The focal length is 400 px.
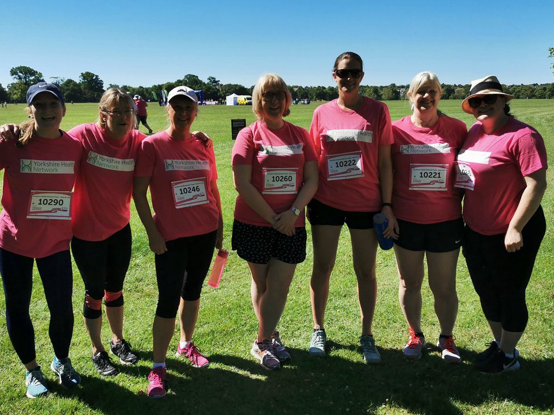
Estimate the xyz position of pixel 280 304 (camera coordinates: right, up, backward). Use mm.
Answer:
(26, -816, -3410)

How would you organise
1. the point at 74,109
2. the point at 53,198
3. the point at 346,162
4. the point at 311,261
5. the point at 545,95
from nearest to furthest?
the point at 53,198 → the point at 346,162 → the point at 311,261 → the point at 74,109 → the point at 545,95

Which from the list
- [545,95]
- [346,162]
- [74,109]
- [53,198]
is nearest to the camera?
[53,198]

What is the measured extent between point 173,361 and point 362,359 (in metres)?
1.66

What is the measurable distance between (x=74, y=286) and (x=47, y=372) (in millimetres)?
1933

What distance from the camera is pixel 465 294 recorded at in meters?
4.91

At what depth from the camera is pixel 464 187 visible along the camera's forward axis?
3.24 meters

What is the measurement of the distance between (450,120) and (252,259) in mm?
2041

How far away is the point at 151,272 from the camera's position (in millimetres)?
5494

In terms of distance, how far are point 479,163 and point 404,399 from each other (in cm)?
186

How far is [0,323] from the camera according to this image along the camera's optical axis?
13.5 feet

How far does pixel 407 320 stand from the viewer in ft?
12.2

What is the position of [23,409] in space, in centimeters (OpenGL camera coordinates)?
(-186, -149, -290)

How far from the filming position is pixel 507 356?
3.43 meters

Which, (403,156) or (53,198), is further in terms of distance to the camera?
(403,156)

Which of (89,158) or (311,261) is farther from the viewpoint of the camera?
(311,261)

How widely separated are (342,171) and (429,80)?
0.99 meters

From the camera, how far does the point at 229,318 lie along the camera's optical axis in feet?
14.1

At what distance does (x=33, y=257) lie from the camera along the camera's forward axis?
2792mm

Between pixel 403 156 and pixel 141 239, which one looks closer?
pixel 403 156

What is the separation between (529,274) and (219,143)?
50.2 ft

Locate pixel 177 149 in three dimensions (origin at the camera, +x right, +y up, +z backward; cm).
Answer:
(-74, 43, -293)

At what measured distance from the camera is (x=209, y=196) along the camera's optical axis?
3.10 metres
